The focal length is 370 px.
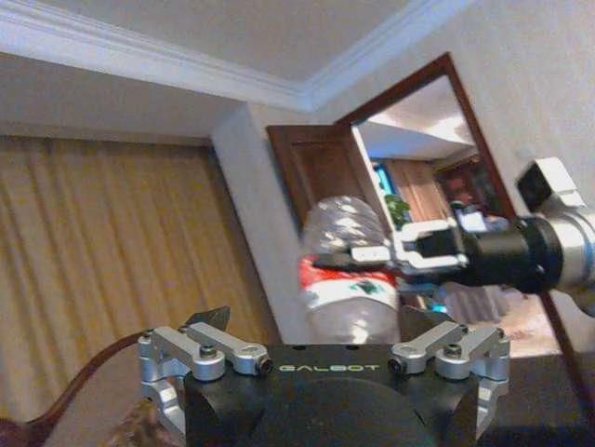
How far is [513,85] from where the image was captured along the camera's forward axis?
203.6 centimetres

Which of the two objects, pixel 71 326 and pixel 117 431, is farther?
pixel 71 326

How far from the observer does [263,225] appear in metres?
2.409

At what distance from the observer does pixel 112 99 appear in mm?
1870

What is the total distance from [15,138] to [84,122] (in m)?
0.396

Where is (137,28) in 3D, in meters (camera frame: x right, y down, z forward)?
(-0.793, -0.980, 1.778)

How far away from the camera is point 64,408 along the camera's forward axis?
136.5 cm

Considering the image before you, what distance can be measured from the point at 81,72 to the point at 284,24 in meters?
1.113

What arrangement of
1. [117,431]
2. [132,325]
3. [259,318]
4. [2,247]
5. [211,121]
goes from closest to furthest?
[117,431] → [2,247] → [132,325] → [211,121] → [259,318]

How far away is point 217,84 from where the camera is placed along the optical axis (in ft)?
7.192

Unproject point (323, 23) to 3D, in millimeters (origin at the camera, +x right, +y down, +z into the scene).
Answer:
(147, -1232, 2189)

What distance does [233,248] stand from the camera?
2866 millimetres

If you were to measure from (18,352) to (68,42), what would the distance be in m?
1.421

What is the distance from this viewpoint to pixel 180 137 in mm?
2610

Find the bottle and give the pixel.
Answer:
[352,280]

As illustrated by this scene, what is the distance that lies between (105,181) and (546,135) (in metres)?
2.599

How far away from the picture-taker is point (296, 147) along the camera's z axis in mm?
2335

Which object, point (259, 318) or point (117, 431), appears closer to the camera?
point (117, 431)
